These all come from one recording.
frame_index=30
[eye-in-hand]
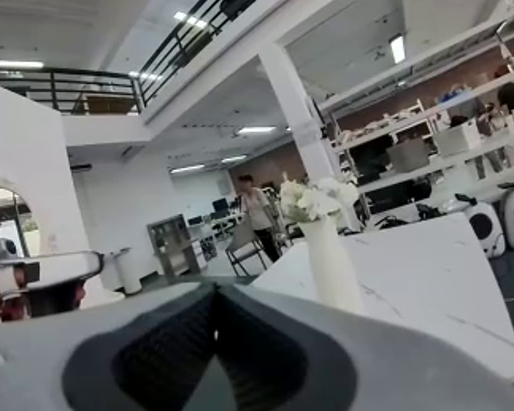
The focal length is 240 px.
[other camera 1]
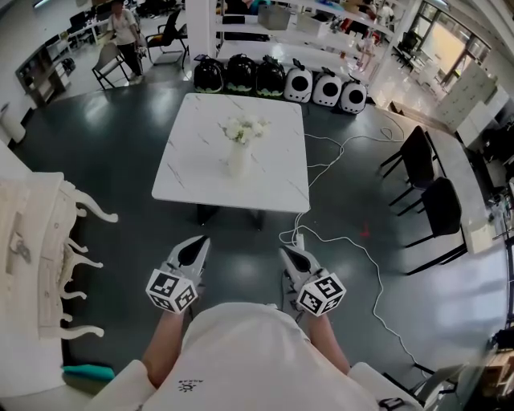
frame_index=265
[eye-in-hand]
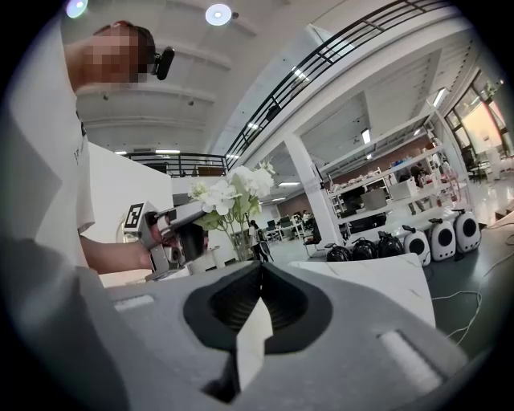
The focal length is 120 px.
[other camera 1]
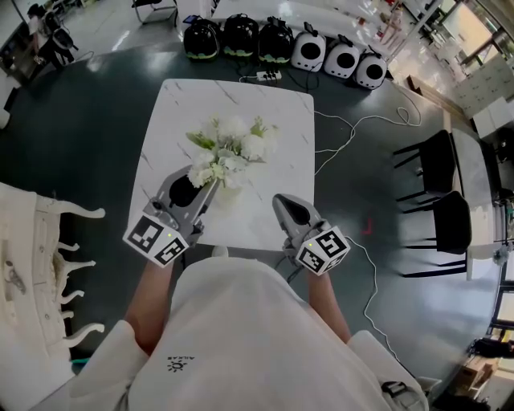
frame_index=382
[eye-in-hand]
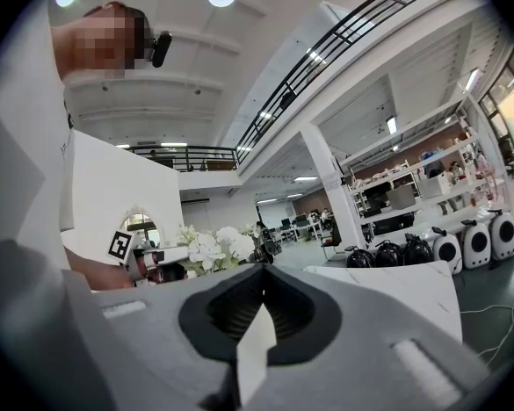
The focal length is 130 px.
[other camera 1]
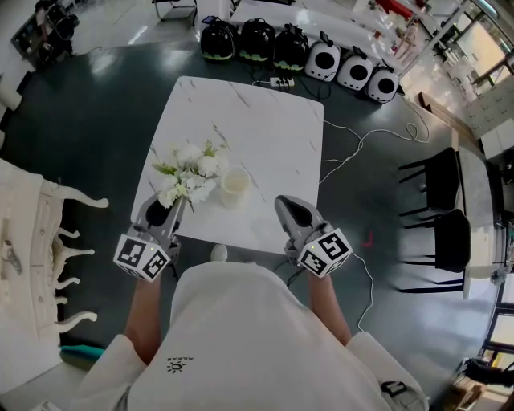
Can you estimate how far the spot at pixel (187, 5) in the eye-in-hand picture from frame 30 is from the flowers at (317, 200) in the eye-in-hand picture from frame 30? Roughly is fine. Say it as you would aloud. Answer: twenty-two feet
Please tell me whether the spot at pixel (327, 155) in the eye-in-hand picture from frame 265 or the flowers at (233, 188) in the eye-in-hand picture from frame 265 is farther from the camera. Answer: the spot at pixel (327, 155) in the eye-in-hand picture from frame 265
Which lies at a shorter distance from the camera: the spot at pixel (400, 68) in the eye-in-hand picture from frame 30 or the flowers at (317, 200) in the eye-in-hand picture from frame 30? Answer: the flowers at (317, 200) in the eye-in-hand picture from frame 30
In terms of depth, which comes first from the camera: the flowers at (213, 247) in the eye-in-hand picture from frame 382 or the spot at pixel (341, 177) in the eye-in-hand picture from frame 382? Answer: the flowers at (213, 247) in the eye-in-hand picture from frame 382
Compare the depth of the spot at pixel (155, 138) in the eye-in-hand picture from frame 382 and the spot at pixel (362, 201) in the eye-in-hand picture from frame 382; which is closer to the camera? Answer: the spot at pixel (362, 201) in the eye-in-hand picture from frame 382
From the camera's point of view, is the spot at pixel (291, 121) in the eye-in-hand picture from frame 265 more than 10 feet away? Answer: no
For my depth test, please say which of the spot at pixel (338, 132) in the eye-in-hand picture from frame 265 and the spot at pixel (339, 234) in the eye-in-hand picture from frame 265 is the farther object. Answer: the spot at pixel (338, 132) in the eye-in-hand picture from frame 265
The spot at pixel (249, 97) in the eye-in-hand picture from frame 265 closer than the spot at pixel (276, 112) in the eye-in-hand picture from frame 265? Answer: no
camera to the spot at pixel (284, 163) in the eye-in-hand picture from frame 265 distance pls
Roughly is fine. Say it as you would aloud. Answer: twelve feet
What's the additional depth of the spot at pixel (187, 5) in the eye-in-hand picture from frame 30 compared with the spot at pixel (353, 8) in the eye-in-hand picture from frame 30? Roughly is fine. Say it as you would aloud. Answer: eight feet
